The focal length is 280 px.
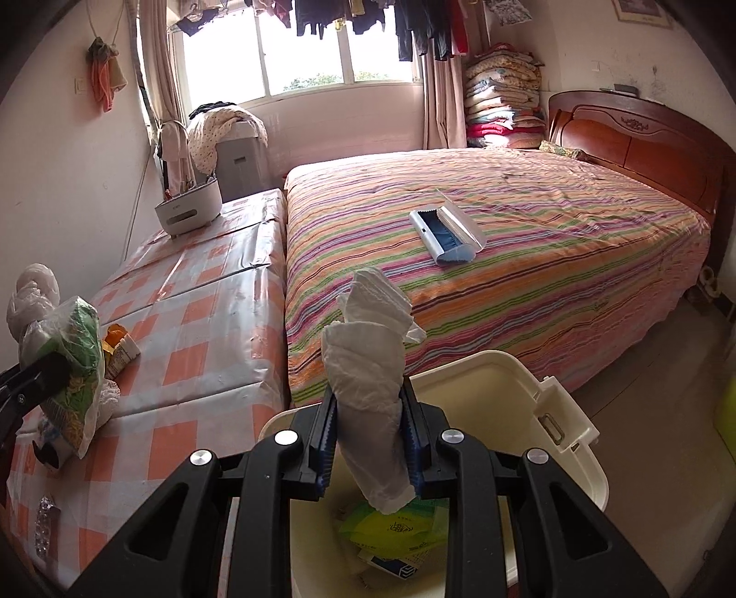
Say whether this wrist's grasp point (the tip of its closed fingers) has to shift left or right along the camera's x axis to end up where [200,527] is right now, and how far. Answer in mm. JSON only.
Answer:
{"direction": "left", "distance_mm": 38}

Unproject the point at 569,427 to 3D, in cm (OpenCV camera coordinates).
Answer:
(15.2, 8.6, 16.2)

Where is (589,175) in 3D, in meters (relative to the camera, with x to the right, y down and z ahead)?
(1.048, -0.651, 0.911)

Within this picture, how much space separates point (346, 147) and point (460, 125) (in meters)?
1.11

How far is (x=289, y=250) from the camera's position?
52.6 centimetres

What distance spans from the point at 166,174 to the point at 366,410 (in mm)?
1881

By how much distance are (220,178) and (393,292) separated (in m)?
2.19

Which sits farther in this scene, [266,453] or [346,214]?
[346,214]

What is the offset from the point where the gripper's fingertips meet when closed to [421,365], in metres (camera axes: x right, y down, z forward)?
(0.059, 0.022, 0.183)

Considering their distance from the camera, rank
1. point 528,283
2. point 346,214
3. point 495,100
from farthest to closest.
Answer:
point 495,100 > point 346,214 > point 528,283

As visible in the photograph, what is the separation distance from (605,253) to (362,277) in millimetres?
496

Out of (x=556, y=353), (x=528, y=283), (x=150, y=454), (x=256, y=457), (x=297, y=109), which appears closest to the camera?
(x=256, y=457)

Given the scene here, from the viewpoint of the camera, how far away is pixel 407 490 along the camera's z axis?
104 millimetres

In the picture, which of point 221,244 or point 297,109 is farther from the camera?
point 297,109

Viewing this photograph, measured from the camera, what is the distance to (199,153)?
1.50m

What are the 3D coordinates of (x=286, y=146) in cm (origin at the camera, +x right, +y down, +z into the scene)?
(-75.0, -153.2, 221.2)

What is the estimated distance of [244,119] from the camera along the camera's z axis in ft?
5.19

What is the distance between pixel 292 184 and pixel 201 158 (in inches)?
45.93

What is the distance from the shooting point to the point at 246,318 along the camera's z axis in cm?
31.6

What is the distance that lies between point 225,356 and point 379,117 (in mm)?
2786

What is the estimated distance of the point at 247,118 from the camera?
1.59m

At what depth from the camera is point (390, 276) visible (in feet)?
1.09

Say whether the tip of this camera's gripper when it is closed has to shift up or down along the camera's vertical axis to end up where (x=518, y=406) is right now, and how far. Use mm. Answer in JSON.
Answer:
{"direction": "down", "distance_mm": 43}

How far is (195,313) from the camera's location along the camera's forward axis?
0.34 metres

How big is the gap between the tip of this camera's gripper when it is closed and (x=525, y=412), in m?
0.16

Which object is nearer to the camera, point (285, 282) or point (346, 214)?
point (285, 282)

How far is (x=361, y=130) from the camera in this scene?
2.30 metres
